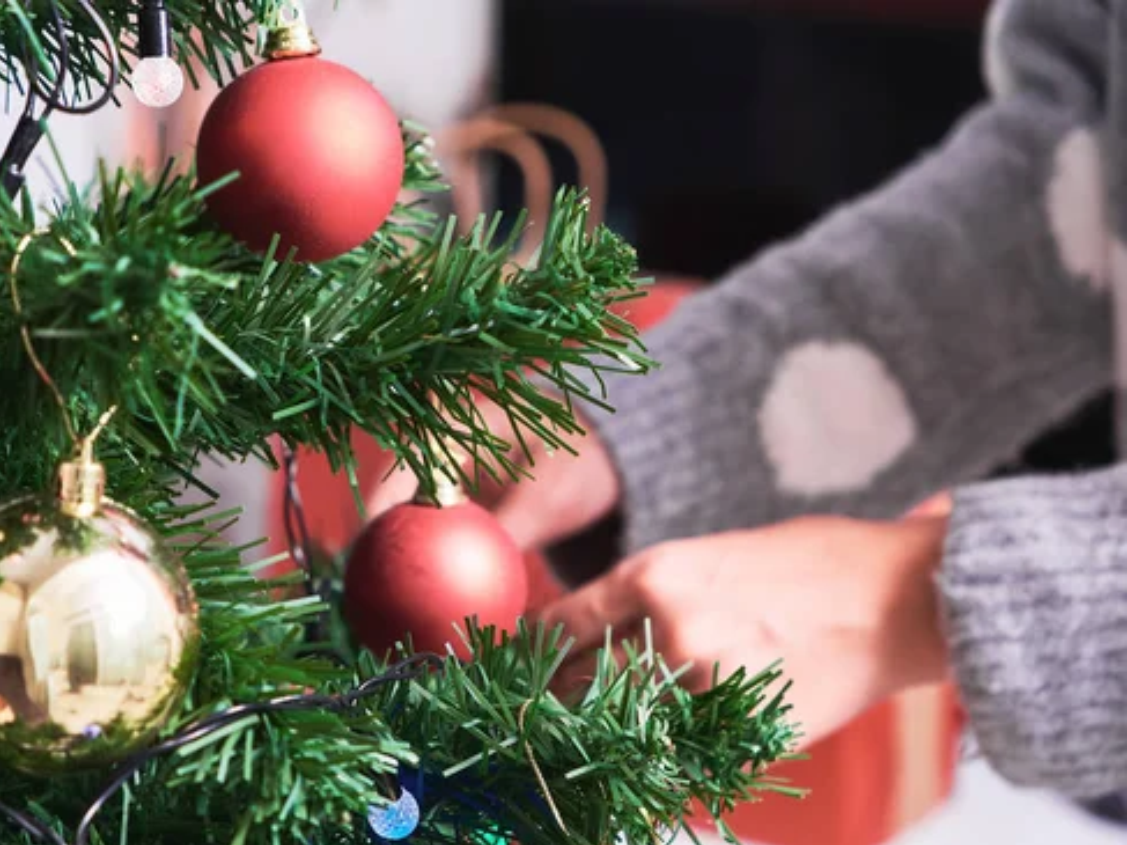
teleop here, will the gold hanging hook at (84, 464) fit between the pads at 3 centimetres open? Yes.
